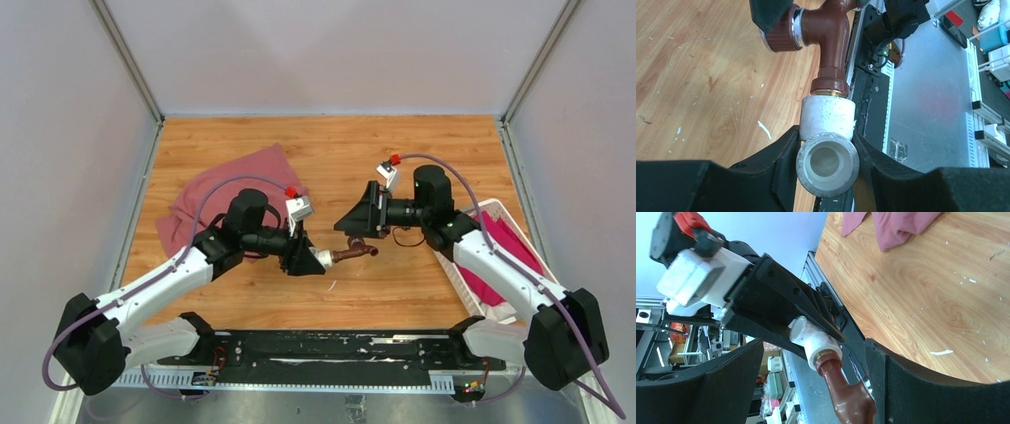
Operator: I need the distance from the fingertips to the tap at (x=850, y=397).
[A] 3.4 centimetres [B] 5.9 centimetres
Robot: [B]
